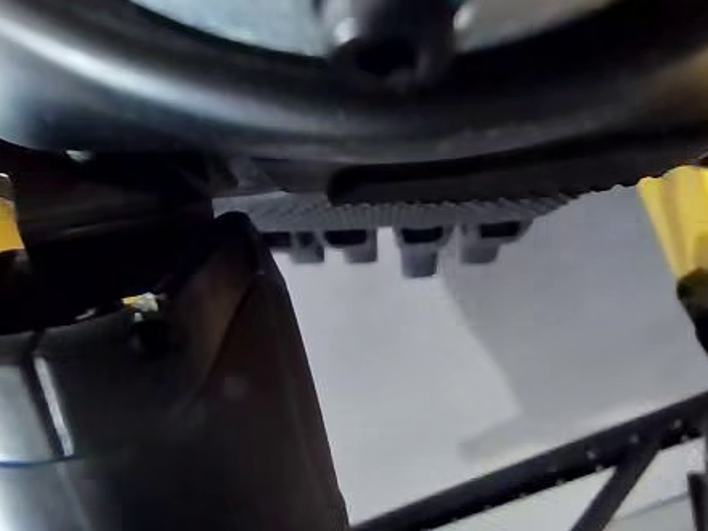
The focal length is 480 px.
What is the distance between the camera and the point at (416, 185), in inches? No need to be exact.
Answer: about 3 inches
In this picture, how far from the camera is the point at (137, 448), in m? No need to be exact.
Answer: about 0.05 metres
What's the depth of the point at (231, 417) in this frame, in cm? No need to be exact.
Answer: about 6 centimetres
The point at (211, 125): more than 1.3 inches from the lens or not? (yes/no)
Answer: yes
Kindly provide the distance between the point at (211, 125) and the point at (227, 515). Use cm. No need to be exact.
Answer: about 5 centimetres
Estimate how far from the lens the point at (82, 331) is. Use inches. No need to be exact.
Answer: about 2 inches
